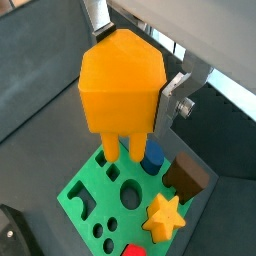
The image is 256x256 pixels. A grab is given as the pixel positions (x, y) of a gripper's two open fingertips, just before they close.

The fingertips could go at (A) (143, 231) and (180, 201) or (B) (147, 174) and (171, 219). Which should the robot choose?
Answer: A

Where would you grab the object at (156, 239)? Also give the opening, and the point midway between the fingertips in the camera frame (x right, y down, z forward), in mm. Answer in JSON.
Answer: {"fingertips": [[152, 191], [174, 243]], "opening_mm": 72, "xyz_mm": [67, 117, 275]}

